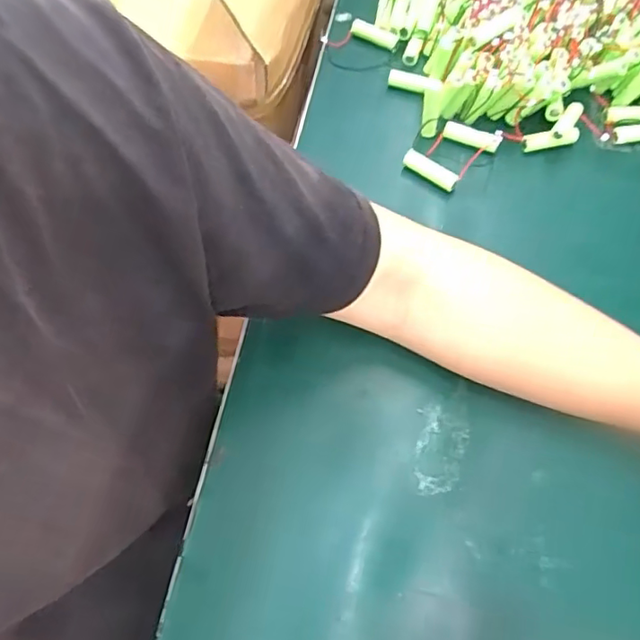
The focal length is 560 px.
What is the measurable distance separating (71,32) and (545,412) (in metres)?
0.357

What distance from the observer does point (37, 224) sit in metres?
0.213

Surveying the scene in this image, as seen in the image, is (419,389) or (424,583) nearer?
(424,583)

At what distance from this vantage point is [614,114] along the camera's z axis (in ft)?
1.715

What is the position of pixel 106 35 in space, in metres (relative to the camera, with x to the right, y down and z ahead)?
(-0.080, -0.107, 0.215)

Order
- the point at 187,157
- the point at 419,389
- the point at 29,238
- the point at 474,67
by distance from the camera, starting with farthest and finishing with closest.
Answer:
the point at 474,67 → the point at 419,389 → the point at 187,157 → the point at 29,238

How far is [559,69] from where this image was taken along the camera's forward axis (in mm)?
490

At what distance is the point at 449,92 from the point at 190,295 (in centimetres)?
33.2

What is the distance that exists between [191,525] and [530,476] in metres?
0.228

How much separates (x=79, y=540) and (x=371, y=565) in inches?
6.79

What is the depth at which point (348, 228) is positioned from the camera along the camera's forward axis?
326 mm

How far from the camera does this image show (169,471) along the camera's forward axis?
14.50 inches

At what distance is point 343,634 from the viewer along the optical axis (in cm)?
33.4

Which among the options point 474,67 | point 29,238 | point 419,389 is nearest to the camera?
point 29,238

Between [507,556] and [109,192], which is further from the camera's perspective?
[507,556]

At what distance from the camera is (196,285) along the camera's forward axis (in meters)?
0.289

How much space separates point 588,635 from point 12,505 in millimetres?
327

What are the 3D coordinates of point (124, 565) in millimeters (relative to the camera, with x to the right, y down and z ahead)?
(-118, 148, 340)

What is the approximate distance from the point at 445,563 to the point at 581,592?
0.281 ft

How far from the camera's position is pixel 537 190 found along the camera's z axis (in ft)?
1.649

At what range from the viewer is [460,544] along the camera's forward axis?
0.357 metres

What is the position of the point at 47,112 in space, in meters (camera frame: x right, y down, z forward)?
(-0.094, -0.072, 0.198)

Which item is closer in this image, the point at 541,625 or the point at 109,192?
the point at 109,192
